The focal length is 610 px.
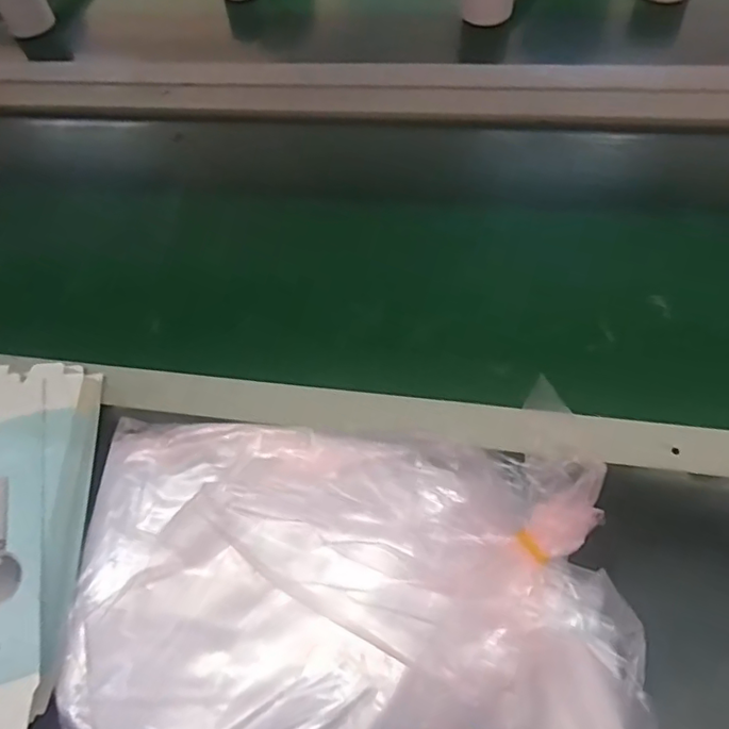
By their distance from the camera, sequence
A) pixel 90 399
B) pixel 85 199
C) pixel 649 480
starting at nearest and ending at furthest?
pixel 649 480, pixel 90 399, pixel 85 199

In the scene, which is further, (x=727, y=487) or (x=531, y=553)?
(x=727, y=487)

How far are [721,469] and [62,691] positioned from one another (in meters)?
0.404

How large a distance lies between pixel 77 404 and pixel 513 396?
30.9cm

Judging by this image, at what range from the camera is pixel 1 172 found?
56.9 cm

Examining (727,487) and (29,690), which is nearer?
(29,690)

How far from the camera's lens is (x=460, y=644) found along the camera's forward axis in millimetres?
327

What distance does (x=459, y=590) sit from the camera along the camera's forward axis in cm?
32.8

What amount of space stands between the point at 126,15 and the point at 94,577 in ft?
3.323

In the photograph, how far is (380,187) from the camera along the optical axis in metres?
0.515

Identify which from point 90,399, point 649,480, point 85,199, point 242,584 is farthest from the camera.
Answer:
point 85,199

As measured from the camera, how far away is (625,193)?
19.34 inches

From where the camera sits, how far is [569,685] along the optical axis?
316 millimetres

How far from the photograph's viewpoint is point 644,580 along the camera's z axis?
361mm

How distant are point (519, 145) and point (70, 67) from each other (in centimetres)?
62.0

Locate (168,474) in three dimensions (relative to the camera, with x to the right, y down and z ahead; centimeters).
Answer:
(-12.1, 6.7, 37.6)

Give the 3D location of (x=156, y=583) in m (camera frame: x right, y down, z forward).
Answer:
(-0.116, 0.122, 0.344)

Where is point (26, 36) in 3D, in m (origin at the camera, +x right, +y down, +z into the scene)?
(-0.416, -0.403, 0.720)

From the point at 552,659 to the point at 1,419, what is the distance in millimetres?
374

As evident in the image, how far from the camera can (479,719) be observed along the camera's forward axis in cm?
31.6

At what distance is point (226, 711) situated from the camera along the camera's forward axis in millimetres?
320

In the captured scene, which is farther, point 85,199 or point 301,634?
point 85,199

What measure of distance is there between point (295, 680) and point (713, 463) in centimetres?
28.2
